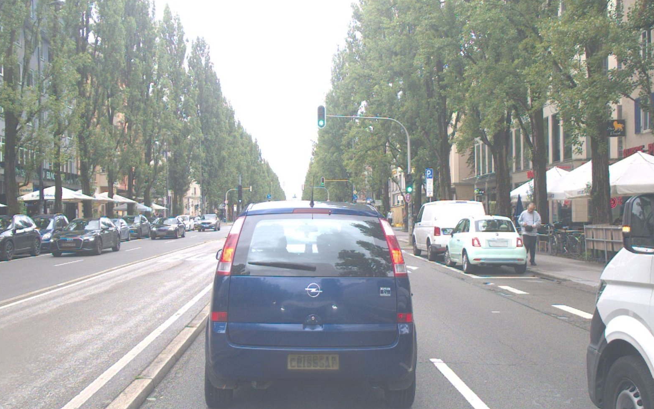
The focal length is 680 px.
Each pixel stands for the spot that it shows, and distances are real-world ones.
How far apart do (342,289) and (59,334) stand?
4.37 metres

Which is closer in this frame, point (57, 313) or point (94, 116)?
point (57, 313)

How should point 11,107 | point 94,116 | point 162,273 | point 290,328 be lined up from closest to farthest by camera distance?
point 290,328, point 162,273, point 11,107, point 94,116

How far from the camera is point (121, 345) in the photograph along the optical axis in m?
7.32

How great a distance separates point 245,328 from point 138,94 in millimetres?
59748

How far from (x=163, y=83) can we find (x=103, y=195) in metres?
16.9

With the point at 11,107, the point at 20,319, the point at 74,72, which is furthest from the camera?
the point at 74,72

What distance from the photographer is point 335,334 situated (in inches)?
192

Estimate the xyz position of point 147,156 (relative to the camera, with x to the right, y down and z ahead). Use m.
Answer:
(-19.71, -4.99, 74.10)

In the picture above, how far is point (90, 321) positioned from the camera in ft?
29.1

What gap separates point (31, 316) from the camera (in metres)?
9.32

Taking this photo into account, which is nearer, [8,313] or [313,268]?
[313,268]

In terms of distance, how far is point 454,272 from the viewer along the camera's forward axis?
1802 cm

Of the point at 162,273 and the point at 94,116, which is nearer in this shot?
the point at 162,273

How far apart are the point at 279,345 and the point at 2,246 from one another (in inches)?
902

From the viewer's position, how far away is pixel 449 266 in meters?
20.3

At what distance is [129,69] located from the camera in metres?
67.2

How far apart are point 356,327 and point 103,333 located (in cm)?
431

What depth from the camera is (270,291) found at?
16.1ft

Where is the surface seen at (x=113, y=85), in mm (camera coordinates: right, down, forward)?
(-18920, -9999, 59703)

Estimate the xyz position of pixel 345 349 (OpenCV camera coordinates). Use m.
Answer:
(0.13, 1.00, 4.92)

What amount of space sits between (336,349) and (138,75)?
60.2 meters

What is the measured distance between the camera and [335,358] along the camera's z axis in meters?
4.90
